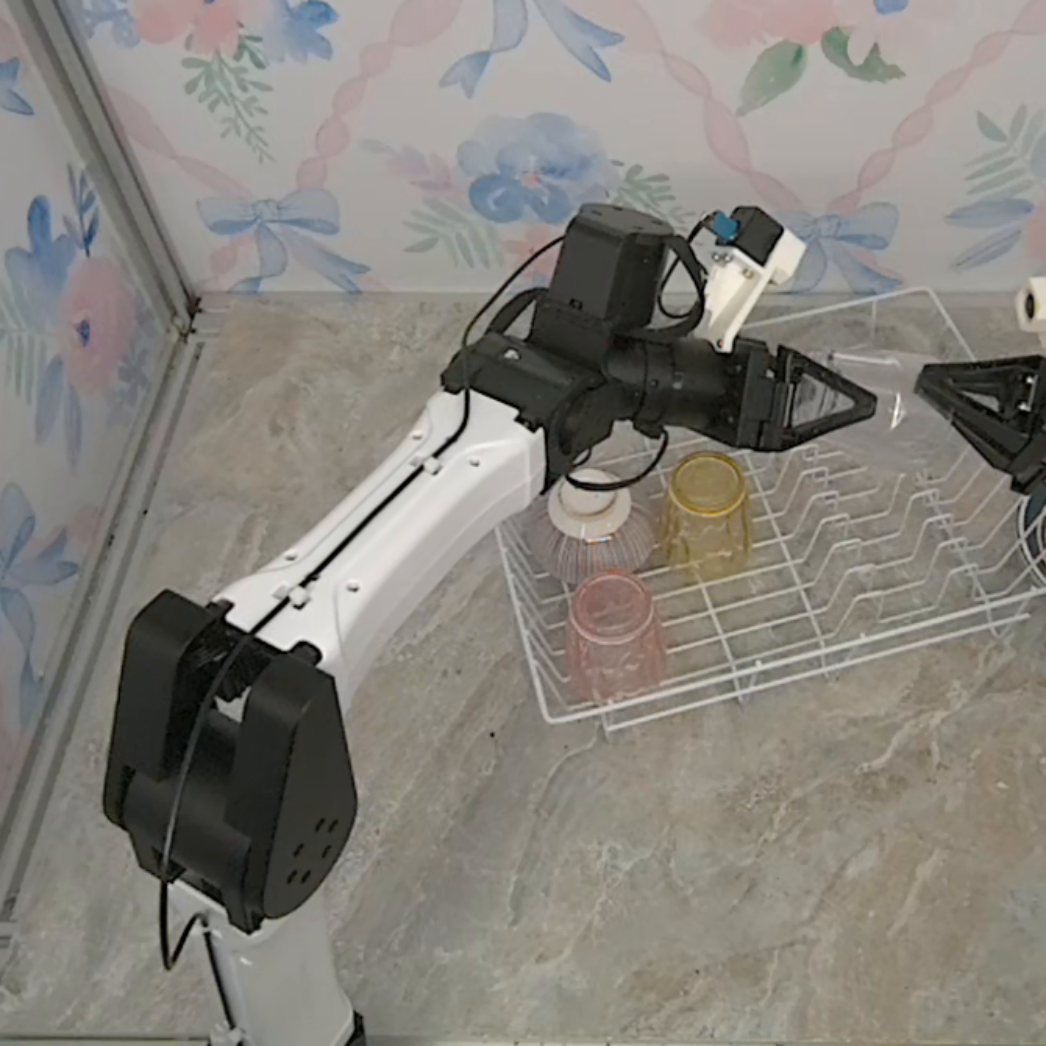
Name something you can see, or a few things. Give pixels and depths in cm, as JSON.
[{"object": "clear glass cup", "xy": [1004, 736], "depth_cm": 92.5}, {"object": "pink glass cup", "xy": [615, 647], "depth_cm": 87.1}]
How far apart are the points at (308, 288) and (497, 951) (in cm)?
72.0
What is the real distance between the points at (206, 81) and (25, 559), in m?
0.450
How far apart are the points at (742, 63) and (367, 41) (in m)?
0.336
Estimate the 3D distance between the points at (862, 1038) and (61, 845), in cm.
60.3
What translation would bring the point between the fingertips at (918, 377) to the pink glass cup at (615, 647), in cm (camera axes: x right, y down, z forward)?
-20.5, 19.8, 9.7
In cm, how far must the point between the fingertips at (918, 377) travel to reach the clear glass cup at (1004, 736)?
33.3
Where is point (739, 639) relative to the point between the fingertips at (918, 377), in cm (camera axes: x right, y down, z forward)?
-10.7, 21.2, 20.3
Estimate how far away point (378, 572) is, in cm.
51.9
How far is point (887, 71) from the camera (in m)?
1.063
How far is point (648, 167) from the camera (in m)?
1.150
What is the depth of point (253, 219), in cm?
118.8
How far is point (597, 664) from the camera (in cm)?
87.4
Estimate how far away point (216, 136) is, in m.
1.108
